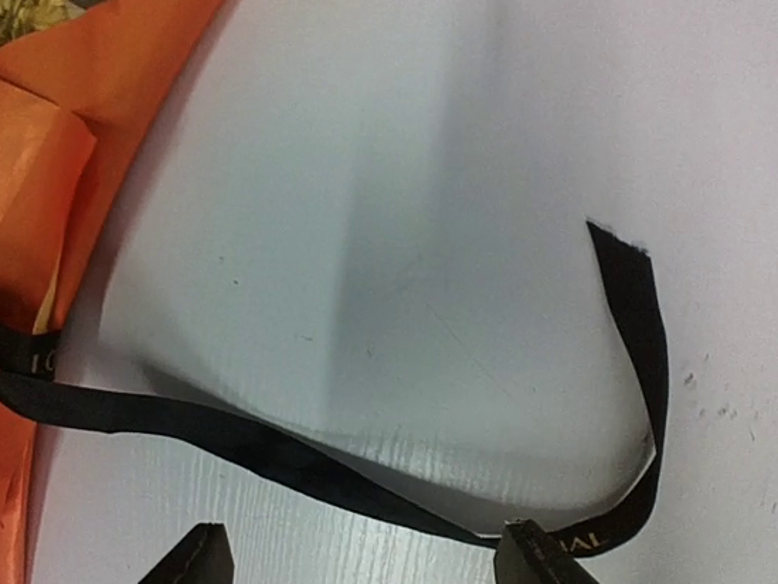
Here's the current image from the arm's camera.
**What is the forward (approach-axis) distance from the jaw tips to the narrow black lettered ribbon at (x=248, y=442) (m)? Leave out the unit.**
0.098

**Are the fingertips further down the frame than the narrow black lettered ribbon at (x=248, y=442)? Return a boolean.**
True

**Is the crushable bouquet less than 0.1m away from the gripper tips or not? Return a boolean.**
False

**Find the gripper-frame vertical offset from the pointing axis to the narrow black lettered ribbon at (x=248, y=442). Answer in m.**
down: 0.062

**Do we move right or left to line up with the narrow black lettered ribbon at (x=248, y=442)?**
left

